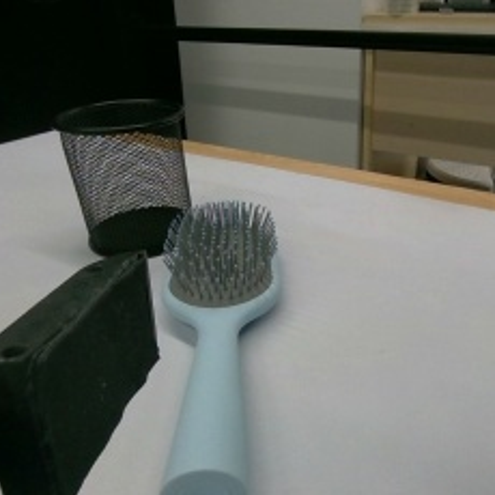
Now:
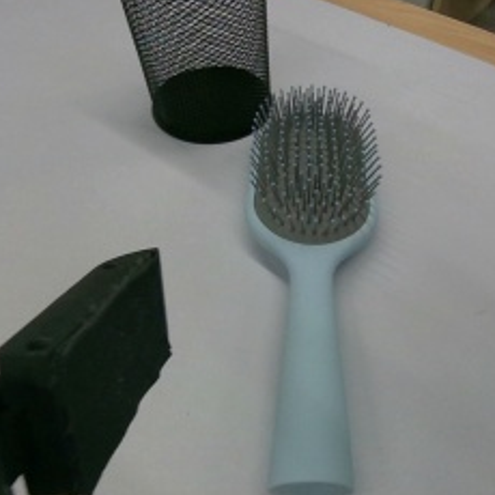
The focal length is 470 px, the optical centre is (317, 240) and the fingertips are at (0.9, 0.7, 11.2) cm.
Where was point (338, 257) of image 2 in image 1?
[244, 316]
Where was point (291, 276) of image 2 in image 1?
[199, 334]
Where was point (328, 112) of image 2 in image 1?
[234, 214]
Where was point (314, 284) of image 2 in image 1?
[218, 335]
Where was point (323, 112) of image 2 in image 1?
[230, 215]
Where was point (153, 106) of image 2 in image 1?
[90, 237]
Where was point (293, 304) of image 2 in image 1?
[198, 352]
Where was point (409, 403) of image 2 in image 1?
[314, 428]
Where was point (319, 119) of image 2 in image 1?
[225, 219]
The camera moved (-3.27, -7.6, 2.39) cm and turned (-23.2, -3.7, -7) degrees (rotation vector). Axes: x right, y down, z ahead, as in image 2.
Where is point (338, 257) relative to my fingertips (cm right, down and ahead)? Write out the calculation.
Match in image 1: (244, 316)
Lens distortion: small
Corrected for the turn = (244, 316) rotated by (23.2, 3.7, 7) degrees = (277, 115)
Shift in y = 115 - 257 = -142 px
Pixels from centre = 115 - 240 = -125 px
Depth = (focal length × move down - pixels from centre × move ahead) / shift = (470 × (-7.6) - (-125) × 2.39) / (-142) = (-3572 - (-298.75)) / (-142) = -3273.25 / (-142) = 23.1 cm
Right of the camera = (x - centre x) × depth / focal length = (338 - 317) × 23.1 / 470 = 1.0 cm
Down from the camera = (y - centre y) × depth / focal length = (257 - 240) × 23.1 / 470 = 0.8 cm
From the fingertips = (right, down, depth) - fingertips = (1.0, 0.8, 23.1) - (0.9, 0.7, 11.2) = (0.1, 0.1, 11.9) cm
If I closed now, would that point be between the fingertips? no
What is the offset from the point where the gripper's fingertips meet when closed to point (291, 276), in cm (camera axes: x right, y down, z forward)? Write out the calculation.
Match in image 1: (199, 334)
Lens distortion: small
Corrected for the turn = (199, 334) rotated by (23.2, 3.7, 7) degrees = (232, 128)
Shift in y = 128 - 276 = -148 px
Pixels from centre = 128 - 240 = -112 px
Depth = (focal length × move down - pixels from centre × move ahead) / shift = (470 × (-7.6) - (-112) × 2.39) / (-148) = (-3572 - (-267.68)) / (-148) = -3304.32 / (-148) = 22.3 cm
Right of the camera = (x - centre x) × depth / focal length = (291 - 317) × 22.3 / 470 = -1.2 cm
Down from the camera = (y - centre y) × depth / focal length = (276 - 240) × 22.3 / 470 = 1.7 cm
From the fingertips = (right, down, depth) - fingertips = (-1.2, 1.7, 22.3) - (0.9, 0.7, 11.2) = (-2.1, 1.0, 11.1) cm
If I closed now, would that point be between the fingertips? no
